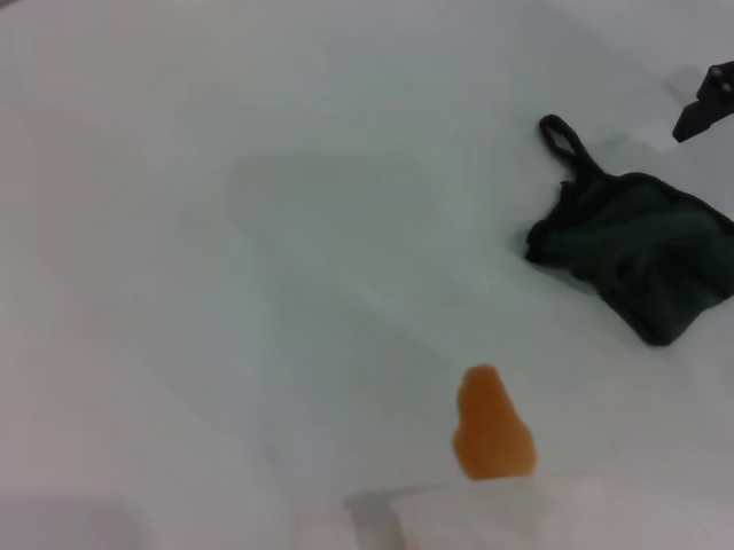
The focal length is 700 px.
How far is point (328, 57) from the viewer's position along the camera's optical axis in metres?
0.390

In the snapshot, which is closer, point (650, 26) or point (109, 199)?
point (109, 199)

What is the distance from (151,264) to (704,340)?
275 millimetres

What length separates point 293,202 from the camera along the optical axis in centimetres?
33.0

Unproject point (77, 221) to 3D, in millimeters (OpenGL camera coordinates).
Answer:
(-117, 24, -292)

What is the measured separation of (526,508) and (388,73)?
0.243 metres

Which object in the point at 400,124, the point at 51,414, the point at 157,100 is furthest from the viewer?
the point at 400,124

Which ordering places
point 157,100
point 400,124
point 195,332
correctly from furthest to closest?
point 400,124
point 157,100
point 195,332

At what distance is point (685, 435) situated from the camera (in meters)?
0.327

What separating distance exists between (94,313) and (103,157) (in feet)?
0.258

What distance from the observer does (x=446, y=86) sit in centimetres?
40.7

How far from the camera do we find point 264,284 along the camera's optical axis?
0.303 metres

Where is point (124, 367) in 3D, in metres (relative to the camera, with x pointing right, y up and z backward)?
(-0.089, -0.034, -0.266)

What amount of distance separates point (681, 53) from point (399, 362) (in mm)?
350

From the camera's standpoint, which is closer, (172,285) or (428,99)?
(172,285)

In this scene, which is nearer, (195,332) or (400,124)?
(195,332)

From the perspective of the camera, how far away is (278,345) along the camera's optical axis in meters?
0.290

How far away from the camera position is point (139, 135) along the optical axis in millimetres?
324

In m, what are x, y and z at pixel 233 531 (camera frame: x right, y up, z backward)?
(-0.044, -0.089, -0.247)

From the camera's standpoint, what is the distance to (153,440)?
0.255m

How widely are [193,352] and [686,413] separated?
23.0cm

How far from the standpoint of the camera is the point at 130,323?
0.276 meters

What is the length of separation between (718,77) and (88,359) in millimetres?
310
